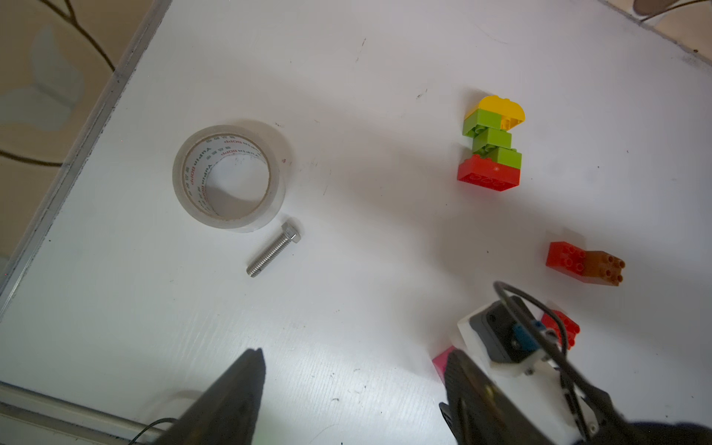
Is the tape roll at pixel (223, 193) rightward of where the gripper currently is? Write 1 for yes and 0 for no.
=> 0
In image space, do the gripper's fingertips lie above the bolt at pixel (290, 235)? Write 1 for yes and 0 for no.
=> 0.
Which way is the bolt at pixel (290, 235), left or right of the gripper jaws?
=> Going by the photo, left.
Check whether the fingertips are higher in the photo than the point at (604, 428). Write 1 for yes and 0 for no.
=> 1.
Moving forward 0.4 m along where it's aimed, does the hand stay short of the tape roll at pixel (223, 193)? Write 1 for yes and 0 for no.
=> 0
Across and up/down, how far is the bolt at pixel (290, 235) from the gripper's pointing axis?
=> You'd move 7 cm to the left and 4 cm down.
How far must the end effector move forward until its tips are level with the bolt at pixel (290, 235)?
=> About 17 cm, forward only.
